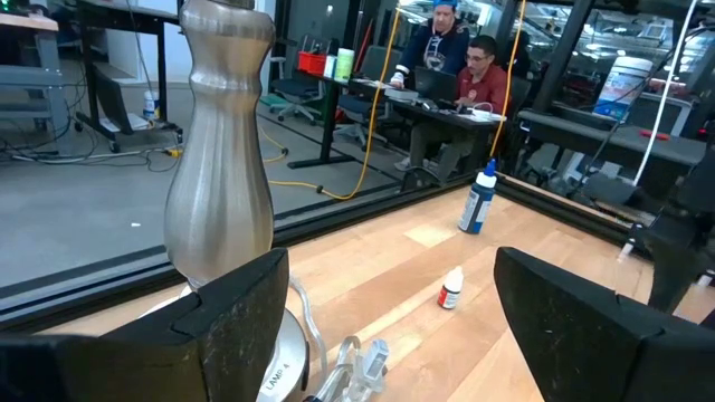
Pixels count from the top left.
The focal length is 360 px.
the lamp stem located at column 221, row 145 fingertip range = 10.0 cm
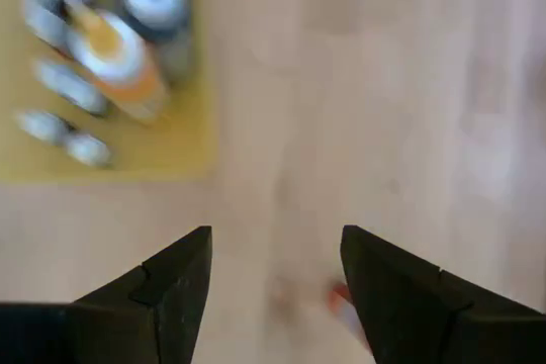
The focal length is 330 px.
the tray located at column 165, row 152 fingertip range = 15.3 cm
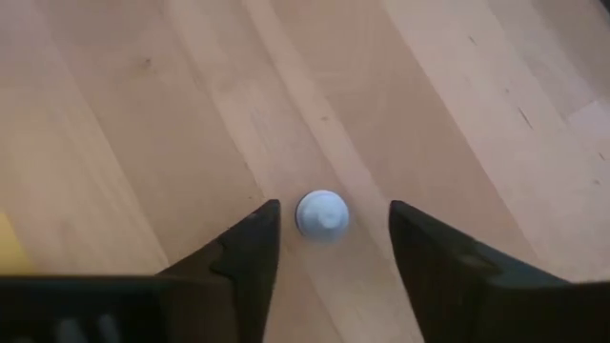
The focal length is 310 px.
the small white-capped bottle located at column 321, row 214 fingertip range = 1.5 cm
